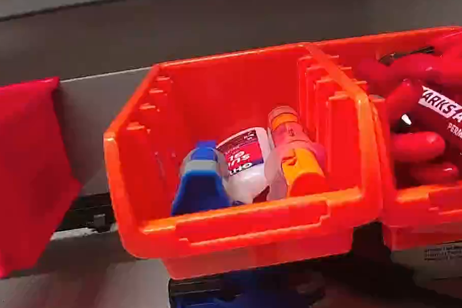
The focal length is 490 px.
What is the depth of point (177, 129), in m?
0.279
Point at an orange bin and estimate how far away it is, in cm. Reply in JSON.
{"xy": [196, 100], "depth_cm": 32.0}
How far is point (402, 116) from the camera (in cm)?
21.4
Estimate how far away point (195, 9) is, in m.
0.442
